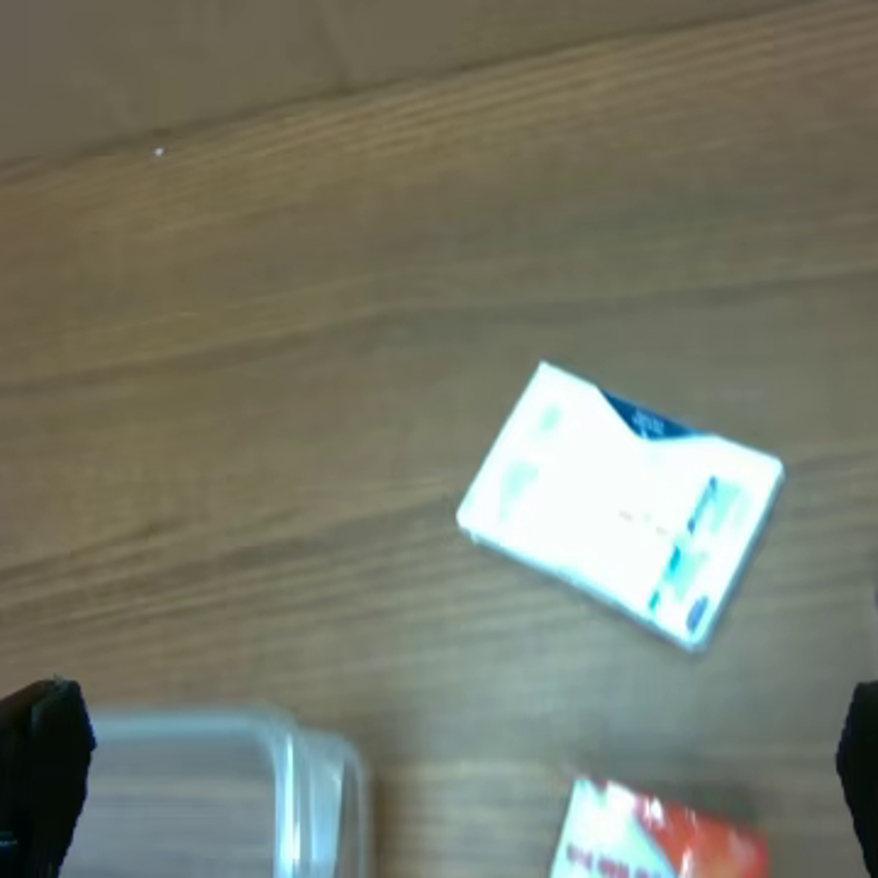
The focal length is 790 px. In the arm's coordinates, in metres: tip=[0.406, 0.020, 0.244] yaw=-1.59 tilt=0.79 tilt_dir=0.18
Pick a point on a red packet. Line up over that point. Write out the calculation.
Red packet: at (637, 837)
Going straight down, the gripper lands at: (574, 722)
Gap right in the image ≈ 0.023 m
Gap up in the image ≈ -0.039 m
Image right, in the arm's axes = (cos(yaw), sin(yaw)) = (cos(-1.59), sin(-1.59)) = (-0.019, -1.000)
Image up, in the arm's axes = (-sin(yaw), cos(yaw)) = (1.000, -0.019)
Move = gap right · image right + gap up · image up = 0.023 · (-0.019, -1.000) + (-0.039) · (1.000, -0.019) = (-0.039, -0.022) m
Goal = tip + move = (0.406, 0.020) + (-0.039, -0.022) = (0.367, -0.002) m
Distance to move = √((-0.039)² + (-0.022)²) = 0.045 m
Lined up before moving (within 0.02 m)? 0.045 ≥ 0.02, so no
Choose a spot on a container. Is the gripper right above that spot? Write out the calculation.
Container: at (225, 791)
Going straight down, the gripper lands at: (574, 722)
Gap right in the image ≈ -0.155 m
Gap up in the image ≈ -0.030 m
Image right, in the arm's axes = (cos(yaw), sin(yaw)) = (cos(-1.59), sin(-1.59)) = (-0.019, -1.000)
Image up, in the arm's axes = (-sin(yaw), cos(yaw)) = (1.000, -0.019)
Move = gap right · image right + gap up · image up = -0.155 · (-0.019, -1.000) + (-0.030) · (1.000, -0.019) = (-0.027, 0.156) m
Goal = tip + move = (0.406, 0.020) + (-0.027, 0.156) = (0.379, 0.176) m
Distance to move = √((-0.027)² + 0.156²) = 0.158 m
Lined up (within 0.02 m)? 0.158 ≥ 0.02, so no
